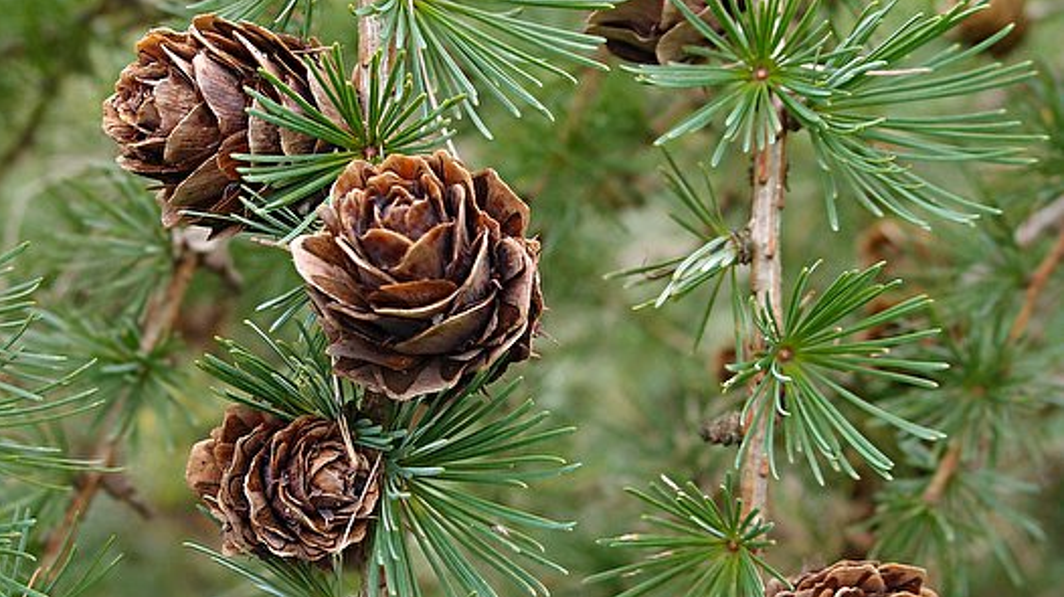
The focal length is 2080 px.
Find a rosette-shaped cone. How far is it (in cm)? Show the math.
Position in the image: (421, 274)
Endpoints: (357, 162), (478, 371)
Span in the image = sqrt((478 - 357)**2 + (371 - 162)**2) = 241 px
Physical span ~ 2.8 cm
Depth = focal length * physical span / span in the image = 2080 * 2.8 / 241 = 24.2 cm
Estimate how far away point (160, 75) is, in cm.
25.8
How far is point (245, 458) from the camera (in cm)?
25.6
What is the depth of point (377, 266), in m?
0.24
